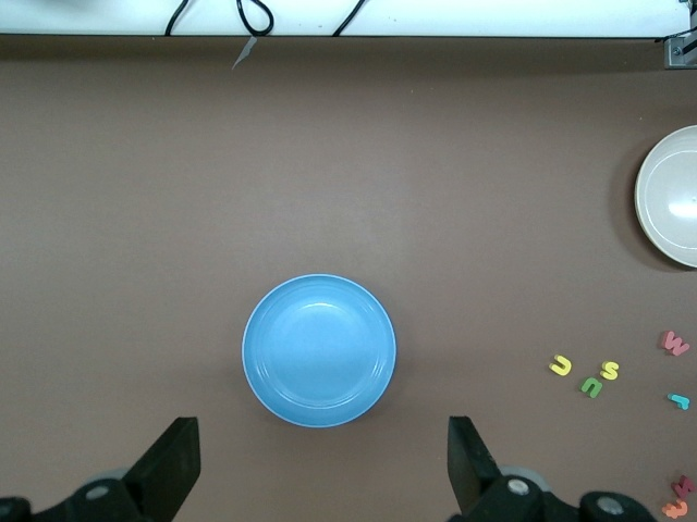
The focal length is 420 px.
Estimate the left/right move needed to align the gripper with the blue plate at 318,343.
A: left 0.034 m B: right 0.034 m
Answer:
A
Camera-to-blue plate at 318,343 range?
A: 0.328 m B: 0.558 m
Answer:
B
